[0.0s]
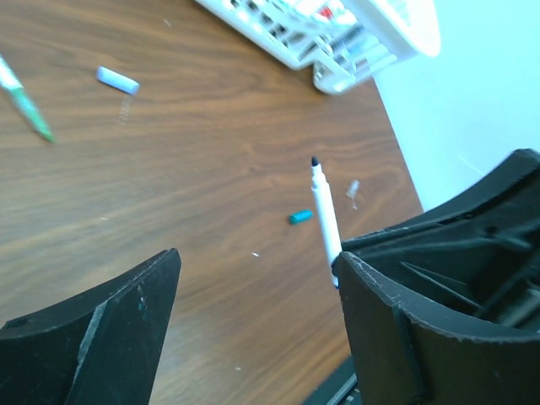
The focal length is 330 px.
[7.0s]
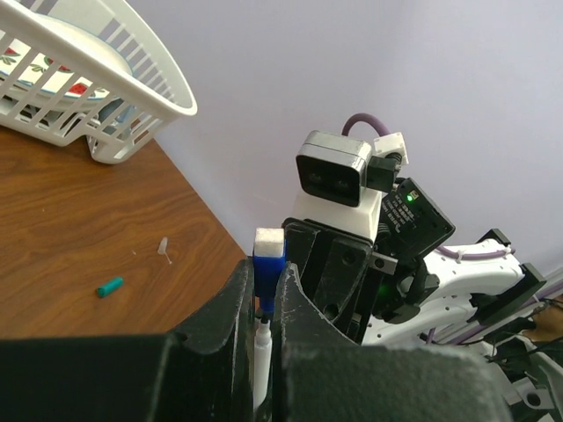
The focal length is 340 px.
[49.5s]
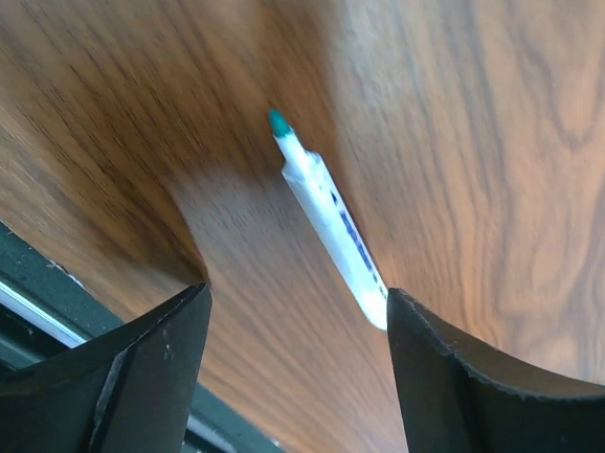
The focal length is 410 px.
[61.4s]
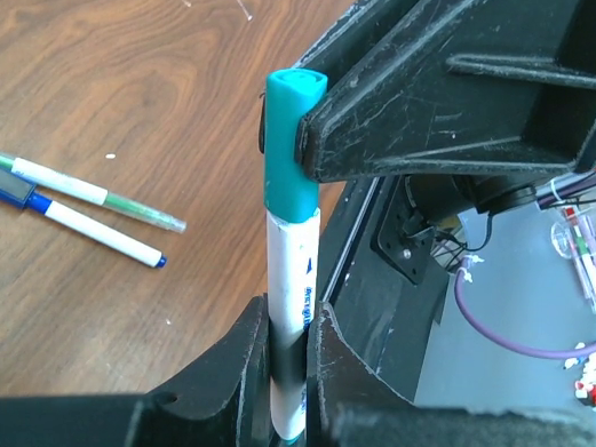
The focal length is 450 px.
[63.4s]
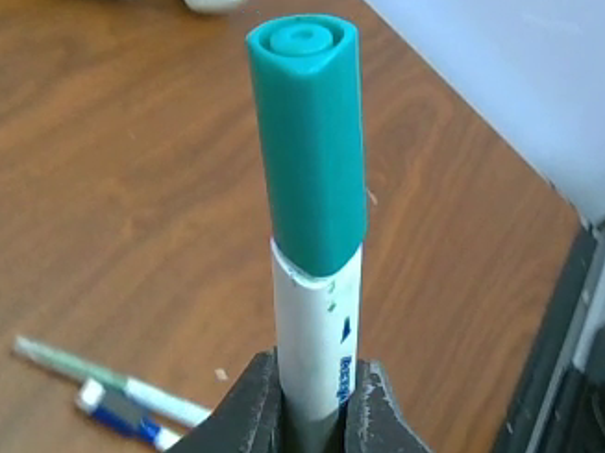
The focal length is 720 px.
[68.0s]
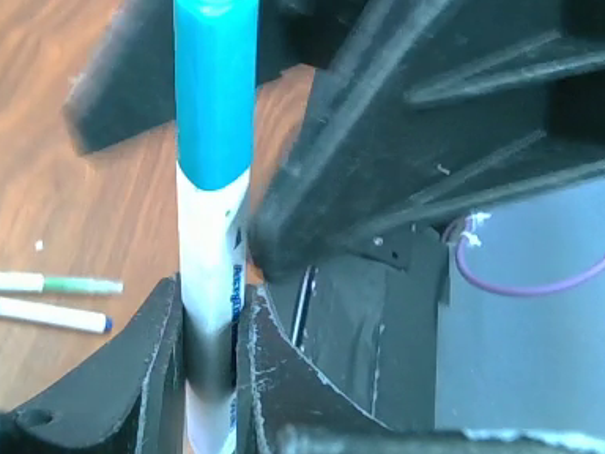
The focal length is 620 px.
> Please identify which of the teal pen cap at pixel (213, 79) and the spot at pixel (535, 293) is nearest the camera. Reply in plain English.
The closer one is the teal pen cap at pixel (213, 79).
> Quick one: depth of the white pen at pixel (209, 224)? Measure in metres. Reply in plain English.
Its depth is about 0.102 m.
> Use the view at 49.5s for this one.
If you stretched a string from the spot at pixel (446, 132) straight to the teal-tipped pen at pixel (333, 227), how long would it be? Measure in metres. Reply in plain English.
Approximately 0.048 m.
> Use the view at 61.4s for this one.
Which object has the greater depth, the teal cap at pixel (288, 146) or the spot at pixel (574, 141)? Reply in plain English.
The spot at pixel (574, 141) is the farther one.
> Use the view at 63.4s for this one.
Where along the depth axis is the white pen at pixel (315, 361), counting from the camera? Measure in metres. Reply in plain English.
That's 0.114 m.
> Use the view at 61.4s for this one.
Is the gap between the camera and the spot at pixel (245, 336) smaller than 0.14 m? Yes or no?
Yes
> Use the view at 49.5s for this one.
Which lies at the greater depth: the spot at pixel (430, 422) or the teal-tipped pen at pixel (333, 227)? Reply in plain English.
The teal-tipped pen at pixel (333, 227) sits farther back.
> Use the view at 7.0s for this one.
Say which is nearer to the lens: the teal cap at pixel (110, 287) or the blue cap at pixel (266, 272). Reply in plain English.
Looks like the blue cap.
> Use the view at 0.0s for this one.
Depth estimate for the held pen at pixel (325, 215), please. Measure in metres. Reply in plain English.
That's 0.178 m.
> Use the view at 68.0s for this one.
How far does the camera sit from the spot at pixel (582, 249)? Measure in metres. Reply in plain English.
Roughly 0.673 m.
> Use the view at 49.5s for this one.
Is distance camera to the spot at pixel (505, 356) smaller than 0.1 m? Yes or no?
Yes
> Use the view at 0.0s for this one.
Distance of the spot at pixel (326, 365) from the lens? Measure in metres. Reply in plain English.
Maybe 0.376 m.
